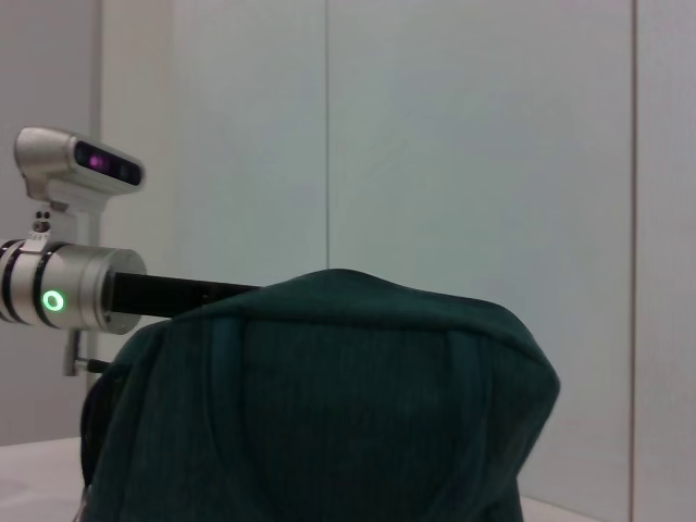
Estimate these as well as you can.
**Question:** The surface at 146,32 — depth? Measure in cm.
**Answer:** Somewhere near 109.6 cm.

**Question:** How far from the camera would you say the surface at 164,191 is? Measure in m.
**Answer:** About 1.063 m.

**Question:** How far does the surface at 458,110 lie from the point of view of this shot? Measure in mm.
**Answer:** 634 mm, roughly.

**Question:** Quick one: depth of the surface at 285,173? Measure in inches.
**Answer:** Approximately 32.6 in.

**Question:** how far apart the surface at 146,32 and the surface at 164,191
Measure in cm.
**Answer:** That's roughly 27.1 cm.

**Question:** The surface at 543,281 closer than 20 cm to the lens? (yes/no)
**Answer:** no

